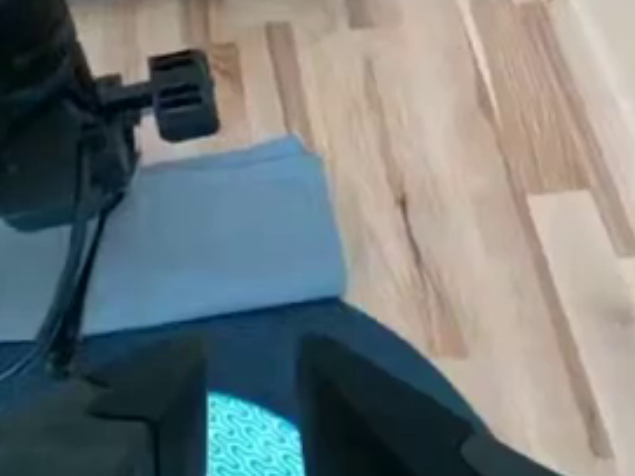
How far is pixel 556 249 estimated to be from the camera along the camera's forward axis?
51.8 centimetres

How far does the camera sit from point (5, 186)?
0.35m

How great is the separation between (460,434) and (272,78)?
51.5 cm

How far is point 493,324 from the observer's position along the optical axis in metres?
0.49

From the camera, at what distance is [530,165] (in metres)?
0.55

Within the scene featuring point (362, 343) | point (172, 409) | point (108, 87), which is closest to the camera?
point (172, 409)

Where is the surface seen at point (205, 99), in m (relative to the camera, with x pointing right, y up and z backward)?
(-0.060, 0.073, -0.399)

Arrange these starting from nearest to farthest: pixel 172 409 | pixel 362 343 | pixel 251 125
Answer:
pixel 172 409 → pixel 362 343 → pixel 251 125

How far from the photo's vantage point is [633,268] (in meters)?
0.52

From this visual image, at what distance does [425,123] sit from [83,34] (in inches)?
10.61

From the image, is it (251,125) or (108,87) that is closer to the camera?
(108,87)

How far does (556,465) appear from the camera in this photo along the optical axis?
44.5cm

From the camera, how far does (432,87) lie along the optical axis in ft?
1.90

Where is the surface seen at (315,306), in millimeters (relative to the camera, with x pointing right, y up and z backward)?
(-3, -41, -474)

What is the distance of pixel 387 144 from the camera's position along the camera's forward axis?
21.65 inches

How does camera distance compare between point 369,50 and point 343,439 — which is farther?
point 369,50

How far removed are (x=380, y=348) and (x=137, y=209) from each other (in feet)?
0.58

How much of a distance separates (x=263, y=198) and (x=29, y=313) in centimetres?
16.8

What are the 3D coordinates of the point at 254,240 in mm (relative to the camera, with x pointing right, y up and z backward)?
(-42, -2, -489)

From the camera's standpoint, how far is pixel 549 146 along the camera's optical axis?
561mm

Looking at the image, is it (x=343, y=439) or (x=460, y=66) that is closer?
(x=343, y=439)

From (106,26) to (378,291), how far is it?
0.986ft

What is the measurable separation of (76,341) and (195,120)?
0.15m
